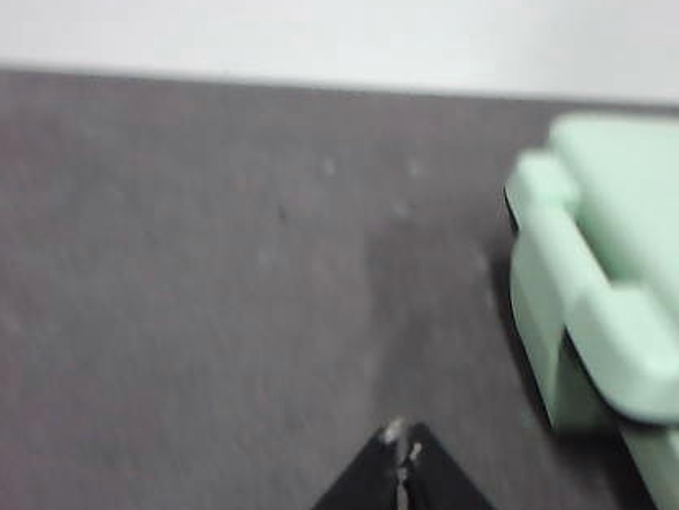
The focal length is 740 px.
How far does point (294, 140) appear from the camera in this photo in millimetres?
571

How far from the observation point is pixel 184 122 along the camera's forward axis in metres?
0.597

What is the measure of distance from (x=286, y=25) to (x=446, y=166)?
0.241 metres

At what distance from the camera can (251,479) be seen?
27.4 cm

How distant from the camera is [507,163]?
0.547m

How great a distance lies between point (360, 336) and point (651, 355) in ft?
0.514

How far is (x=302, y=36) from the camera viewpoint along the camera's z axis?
69.2 cm

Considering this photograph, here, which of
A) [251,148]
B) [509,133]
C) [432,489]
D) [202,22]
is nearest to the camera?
[432,489]

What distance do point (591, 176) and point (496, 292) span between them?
92mm

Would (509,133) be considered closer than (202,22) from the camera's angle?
Yes

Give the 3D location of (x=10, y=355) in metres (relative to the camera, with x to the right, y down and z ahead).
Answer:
(-0.140, 0.043, 0.334)

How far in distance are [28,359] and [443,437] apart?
0.179 metres

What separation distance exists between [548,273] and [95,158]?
1.151ft

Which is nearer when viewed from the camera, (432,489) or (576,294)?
(432,489)

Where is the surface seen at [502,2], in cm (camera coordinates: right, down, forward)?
(14.9, -23.1, 67.7)

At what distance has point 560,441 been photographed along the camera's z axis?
293 mm

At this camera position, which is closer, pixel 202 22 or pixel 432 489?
pixel 432 489

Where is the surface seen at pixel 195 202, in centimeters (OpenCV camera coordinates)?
(-8.8, -3.2, 47.2)

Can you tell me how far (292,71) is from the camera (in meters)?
0.708

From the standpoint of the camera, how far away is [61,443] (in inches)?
11.35

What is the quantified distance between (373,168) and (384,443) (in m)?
0.431

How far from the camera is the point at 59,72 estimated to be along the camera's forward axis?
0.691 meters

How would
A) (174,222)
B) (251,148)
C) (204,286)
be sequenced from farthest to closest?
(251,148) > (174,222) > (204,286)
